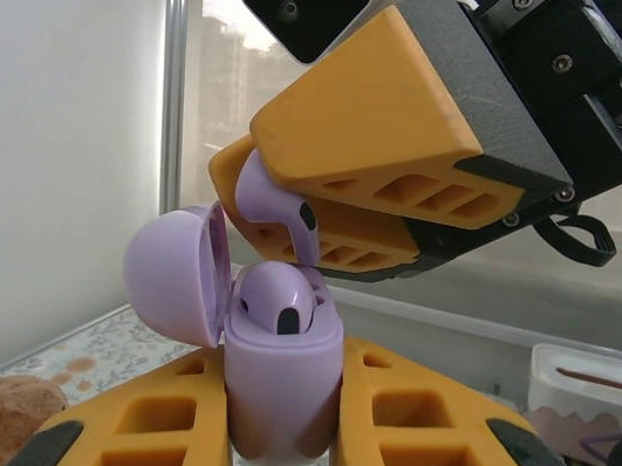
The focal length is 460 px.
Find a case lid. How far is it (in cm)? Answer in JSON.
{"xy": [175, 273], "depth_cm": 7.5}
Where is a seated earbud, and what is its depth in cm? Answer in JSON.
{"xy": [278, 302], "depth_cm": 7.3}
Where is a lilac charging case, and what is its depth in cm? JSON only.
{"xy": [280, 395], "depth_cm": 7.0}
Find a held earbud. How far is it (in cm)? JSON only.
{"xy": [272, 203], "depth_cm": 9.2}
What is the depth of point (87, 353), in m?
0.710
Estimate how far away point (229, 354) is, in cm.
7.3
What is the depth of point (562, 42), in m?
0.118
